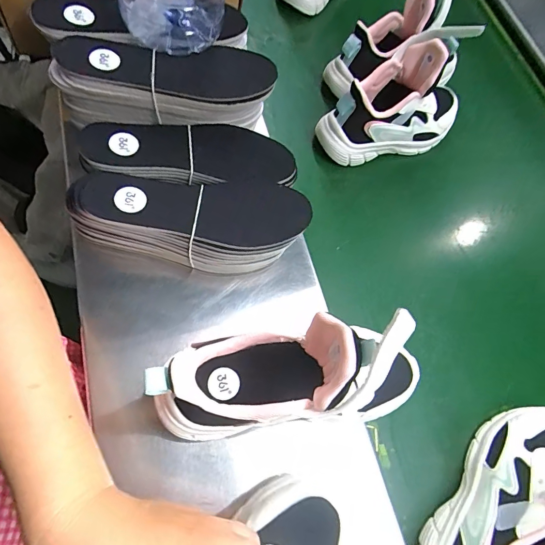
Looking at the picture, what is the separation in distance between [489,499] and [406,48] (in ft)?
1.59

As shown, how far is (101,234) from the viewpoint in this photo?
36.7 centimetres

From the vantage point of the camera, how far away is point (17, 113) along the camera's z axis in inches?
42.17

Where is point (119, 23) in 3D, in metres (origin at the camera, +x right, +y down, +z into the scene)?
(-0.153, -0.249, 0.385)

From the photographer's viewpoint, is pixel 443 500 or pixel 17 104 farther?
pixel 17 104

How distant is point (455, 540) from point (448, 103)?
540 mm

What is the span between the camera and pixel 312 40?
62.8cm

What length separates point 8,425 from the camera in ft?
0.62

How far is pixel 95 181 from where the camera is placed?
356 mm

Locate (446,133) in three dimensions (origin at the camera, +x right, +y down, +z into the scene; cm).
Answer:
(26.0, -20.7, 57.2)

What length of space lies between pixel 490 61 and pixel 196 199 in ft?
1.94

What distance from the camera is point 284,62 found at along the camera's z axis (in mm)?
604

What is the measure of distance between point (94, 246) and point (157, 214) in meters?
0.09

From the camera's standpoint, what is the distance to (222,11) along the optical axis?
397 mm

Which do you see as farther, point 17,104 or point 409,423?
point 17,104

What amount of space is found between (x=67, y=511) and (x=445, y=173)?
0.56m

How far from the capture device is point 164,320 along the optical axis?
1.210 ft

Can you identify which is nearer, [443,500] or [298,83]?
[443,500]

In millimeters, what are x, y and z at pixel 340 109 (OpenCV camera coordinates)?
(84, -199, 470)

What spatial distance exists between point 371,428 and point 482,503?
11.0 cm

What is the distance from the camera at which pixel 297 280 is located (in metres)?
0.42

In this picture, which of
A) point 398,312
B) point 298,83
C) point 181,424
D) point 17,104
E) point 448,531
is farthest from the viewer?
point 17,104

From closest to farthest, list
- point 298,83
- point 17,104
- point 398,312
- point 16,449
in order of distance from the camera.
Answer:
1. point 16,449
2. point 398,312
3. point 298,83
4. point 17,104
